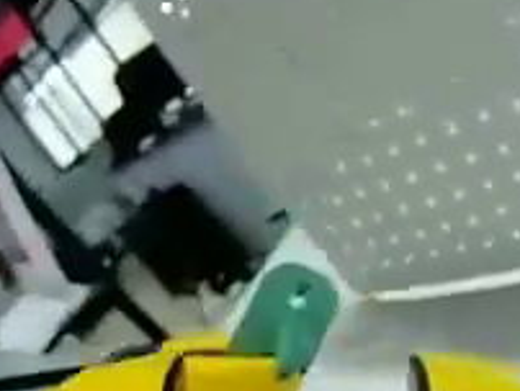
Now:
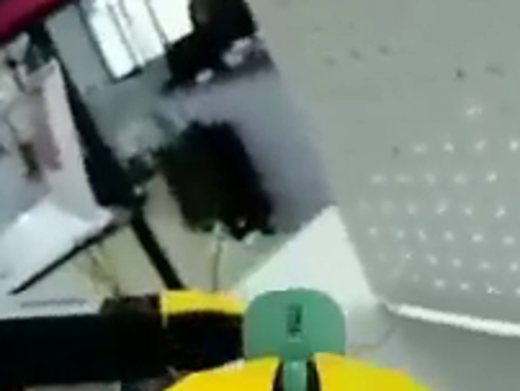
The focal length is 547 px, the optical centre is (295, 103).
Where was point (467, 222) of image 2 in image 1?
[417, 190]
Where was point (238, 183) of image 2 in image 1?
[206, 238]
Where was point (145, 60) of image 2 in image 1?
[87, 145]
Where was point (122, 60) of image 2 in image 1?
[65, 150]
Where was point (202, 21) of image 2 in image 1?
[130, 91]
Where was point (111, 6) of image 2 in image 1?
[42, 99]
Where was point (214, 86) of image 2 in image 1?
[159, 150]
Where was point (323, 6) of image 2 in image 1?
[226, 24]
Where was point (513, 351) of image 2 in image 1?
[501, 301]
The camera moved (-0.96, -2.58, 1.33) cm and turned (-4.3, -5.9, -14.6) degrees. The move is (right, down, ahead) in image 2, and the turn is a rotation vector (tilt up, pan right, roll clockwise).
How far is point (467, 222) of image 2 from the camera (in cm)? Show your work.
Match in image 1: (417, 190)
Lens distortion: too large to triangulate
Depth by eye ≈ 38.6 cm
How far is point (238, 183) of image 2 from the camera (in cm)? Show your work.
Match in image 1: (206, 238)
Lens distortion: small
With the camera's turn undone = (206, 238) rotated by (4.3, 5.9, 14.6) degrees = (238, 175)
Shift in y = 175 - 183 = -8 px, too small to triangulate
Depth by eye ≈ 273.5 cm
